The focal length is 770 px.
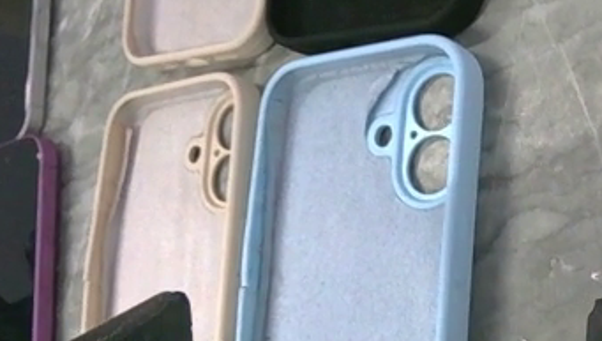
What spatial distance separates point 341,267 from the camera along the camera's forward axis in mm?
219

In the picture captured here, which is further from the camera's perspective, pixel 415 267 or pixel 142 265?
pixel 142 265

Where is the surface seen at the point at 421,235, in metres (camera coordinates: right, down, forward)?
(0.032, 0.017, 0.202)

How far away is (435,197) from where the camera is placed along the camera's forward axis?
0.660 feet

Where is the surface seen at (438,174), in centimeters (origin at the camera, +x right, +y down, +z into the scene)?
(3.8, 0.1, 20.5)

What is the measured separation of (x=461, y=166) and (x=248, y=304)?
82 mm

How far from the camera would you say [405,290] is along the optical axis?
0.20m

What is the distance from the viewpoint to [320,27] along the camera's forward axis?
0.24 m

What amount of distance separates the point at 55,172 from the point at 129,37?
69mm

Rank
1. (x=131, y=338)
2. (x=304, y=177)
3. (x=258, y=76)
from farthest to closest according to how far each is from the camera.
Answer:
1. (x=258, y=76)
2. (x=304, y=177)
3. (x=131, y=338)

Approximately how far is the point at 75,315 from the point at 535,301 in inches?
7.74

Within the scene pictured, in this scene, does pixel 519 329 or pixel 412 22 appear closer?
pixel 519 329

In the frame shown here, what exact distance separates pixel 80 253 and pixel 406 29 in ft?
0.57

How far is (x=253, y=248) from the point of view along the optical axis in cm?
23.7

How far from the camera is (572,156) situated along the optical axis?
180 mm

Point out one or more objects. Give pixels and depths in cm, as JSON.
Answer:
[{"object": "blue case", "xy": [353, 325], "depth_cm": 21.2}]

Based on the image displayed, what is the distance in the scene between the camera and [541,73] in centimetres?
19.1

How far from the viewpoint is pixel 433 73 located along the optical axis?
8.31 inches
